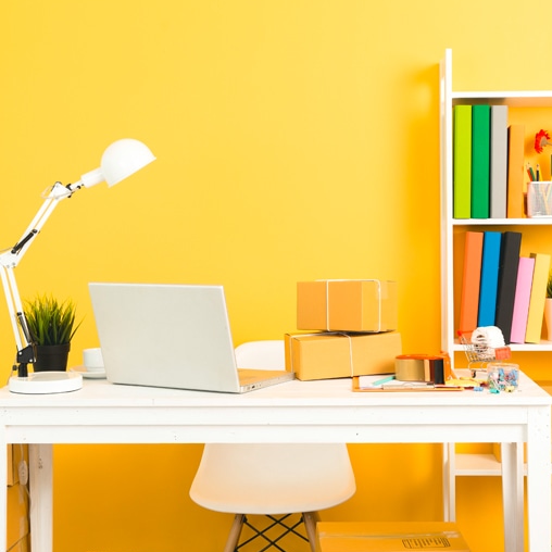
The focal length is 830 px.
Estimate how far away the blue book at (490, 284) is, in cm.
262.7
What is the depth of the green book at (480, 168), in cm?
262.1
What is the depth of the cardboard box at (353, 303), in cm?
202.3
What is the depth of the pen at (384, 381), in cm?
191.9
